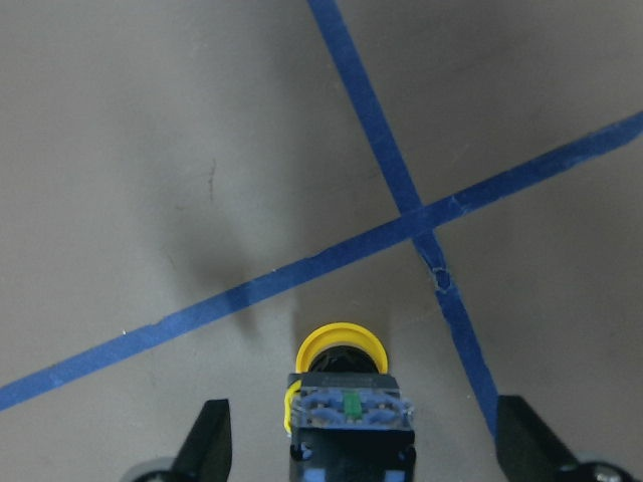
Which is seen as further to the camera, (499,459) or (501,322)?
(501,322)

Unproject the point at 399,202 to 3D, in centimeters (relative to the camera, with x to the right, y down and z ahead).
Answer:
(3.1, -1.7, 20.5)

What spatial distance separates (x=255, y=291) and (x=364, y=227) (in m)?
0.056

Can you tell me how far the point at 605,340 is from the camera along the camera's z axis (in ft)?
0.710

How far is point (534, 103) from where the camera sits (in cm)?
19.7

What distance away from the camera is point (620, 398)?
222 millimetres

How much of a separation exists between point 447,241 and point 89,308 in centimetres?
16.3

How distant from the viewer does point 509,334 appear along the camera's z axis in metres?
0.215

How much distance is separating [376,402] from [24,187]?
6.79 inches

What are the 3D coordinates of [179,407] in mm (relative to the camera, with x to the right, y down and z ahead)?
(-70, 78, 220)

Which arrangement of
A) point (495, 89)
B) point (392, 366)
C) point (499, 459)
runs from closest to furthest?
1. point (499, 459)
2. point (495, 89)
3. point (392, 366)

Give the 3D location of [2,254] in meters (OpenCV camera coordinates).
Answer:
(-0.145, 0.006, 0.207)

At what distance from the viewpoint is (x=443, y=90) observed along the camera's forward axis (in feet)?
0.645

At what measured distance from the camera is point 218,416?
0.129 m

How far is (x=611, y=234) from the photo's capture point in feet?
0.680

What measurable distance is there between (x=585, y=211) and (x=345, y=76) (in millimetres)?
119

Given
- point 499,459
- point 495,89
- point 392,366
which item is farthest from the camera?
point 392,366

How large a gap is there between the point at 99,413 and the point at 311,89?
0.178 meters

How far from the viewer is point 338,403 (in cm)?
15.5

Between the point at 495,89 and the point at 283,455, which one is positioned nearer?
the point at 495,89

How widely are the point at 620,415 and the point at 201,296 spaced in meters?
0.206

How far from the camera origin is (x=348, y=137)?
0.200m

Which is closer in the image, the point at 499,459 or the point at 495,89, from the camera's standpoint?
the point at 499,459
